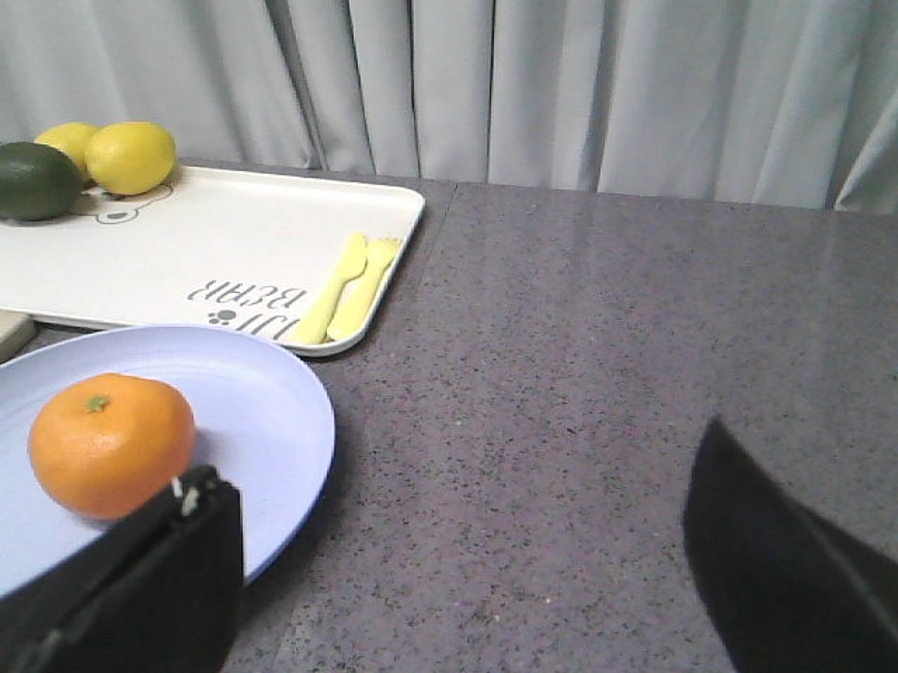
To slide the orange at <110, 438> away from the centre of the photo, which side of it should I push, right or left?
Right.
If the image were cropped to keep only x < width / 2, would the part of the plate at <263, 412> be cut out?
No.
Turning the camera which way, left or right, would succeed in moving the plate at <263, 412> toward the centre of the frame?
Left.
